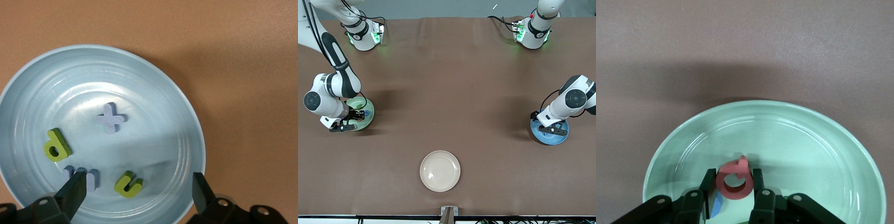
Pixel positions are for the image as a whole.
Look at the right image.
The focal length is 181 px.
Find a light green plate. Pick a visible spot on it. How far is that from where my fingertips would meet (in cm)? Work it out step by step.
Where the fingertips would meet: at (734, 178), depth ≈ 16.4 cm
Light green plate: at (815, 139), depth ≈ 15.1 cm
Forward = object depth − fingertip depth = 15.1 − 16.4 = -1.3 cm
Right of the fingertips ≈ 6.9 cm
Down from the fingertips ≈ -3.7 cm
Total distance = √(forward² + right² + down²) = √((-1.3)² + 6.9² + (-3.7)²) = 7.9 cm
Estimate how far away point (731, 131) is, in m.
0.155
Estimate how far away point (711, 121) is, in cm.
14.4
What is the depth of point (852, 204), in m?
0.159
